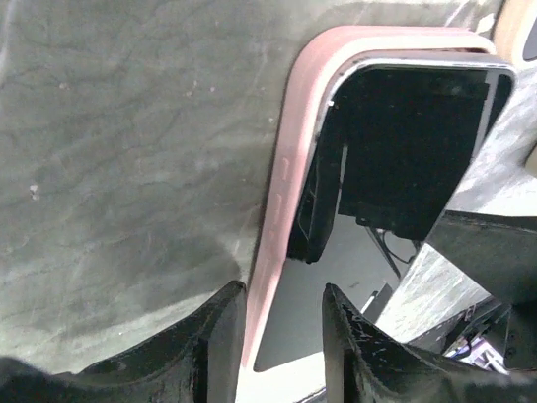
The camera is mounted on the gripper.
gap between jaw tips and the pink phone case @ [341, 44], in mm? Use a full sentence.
Distance from the claw tips to the pink phone case @ [341, 44] is estimated at 82 mm.
